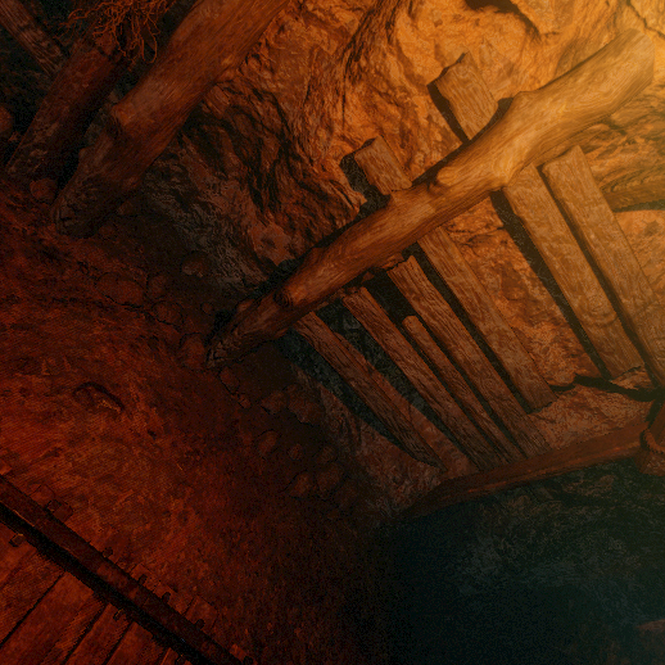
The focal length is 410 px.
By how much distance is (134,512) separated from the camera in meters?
2.72

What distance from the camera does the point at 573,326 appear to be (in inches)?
132

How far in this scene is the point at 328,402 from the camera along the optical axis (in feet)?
15.2

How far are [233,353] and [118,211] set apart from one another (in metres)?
1.67

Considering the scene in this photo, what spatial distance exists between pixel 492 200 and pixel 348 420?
8.90 ft

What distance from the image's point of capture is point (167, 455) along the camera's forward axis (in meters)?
3.08

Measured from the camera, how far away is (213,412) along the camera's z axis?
3.63 metres

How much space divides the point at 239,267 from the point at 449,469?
3021 mm

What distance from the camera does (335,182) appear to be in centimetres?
330

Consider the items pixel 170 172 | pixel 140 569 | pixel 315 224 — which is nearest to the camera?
pixel 140 569

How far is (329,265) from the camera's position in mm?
3015

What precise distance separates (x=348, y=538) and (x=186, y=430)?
80.4 inches

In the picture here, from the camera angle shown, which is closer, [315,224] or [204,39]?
[204,39]

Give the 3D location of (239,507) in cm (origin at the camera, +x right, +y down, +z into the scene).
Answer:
(-74, 142, 339)

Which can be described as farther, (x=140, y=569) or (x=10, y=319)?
(x=10, y=319)

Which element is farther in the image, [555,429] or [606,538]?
[606,538]

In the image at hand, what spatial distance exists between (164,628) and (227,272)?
117 inches

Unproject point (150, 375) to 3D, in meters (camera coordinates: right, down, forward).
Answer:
(-1.42, 0.34, 3.34)

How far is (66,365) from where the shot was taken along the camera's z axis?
2.92 meters

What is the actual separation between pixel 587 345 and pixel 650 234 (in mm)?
996

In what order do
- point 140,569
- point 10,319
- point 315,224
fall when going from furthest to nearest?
1. point 315,224
2. point 10,319
3. point 140,569

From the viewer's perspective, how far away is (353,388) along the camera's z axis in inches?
157

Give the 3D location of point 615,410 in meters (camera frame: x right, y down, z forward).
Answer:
(2.58, 0.71, 3.58)
